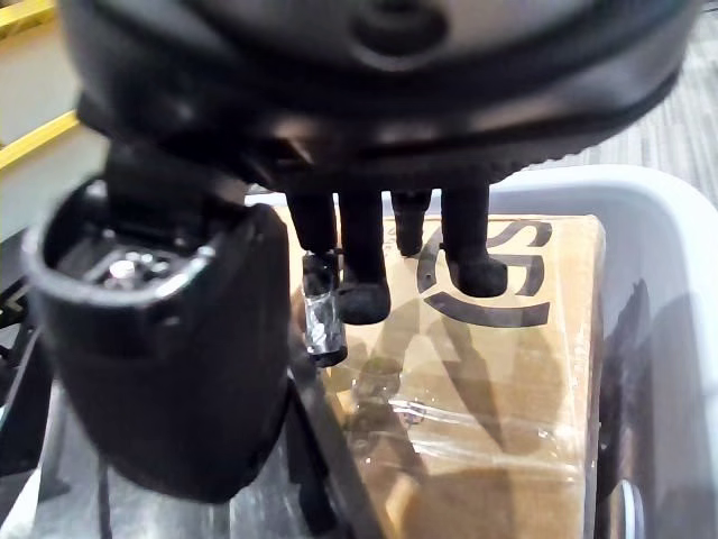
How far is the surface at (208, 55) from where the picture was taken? 1.7 inches.
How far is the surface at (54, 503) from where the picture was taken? 3.4 inches.
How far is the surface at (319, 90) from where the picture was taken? 1.8 inches.
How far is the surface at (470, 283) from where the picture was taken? 4.6 inches.
